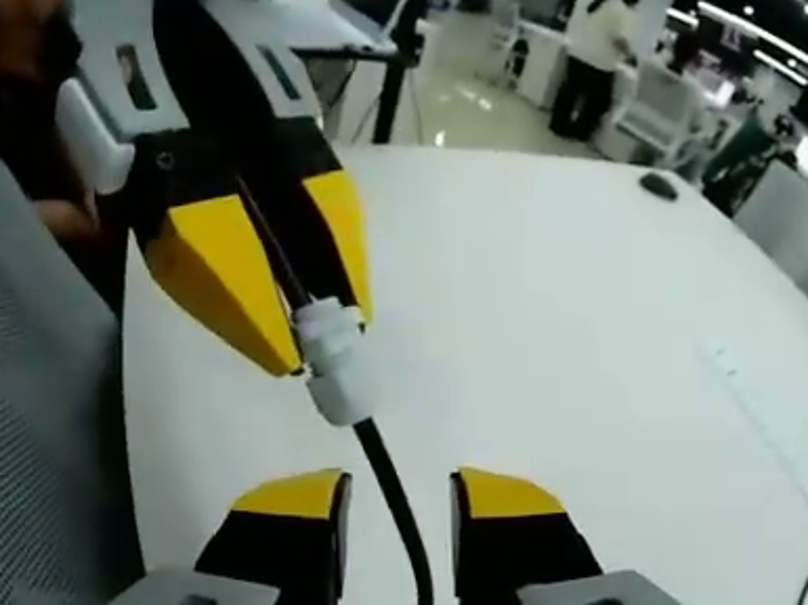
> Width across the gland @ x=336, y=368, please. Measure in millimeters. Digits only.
16
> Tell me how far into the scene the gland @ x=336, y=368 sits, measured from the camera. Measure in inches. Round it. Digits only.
4
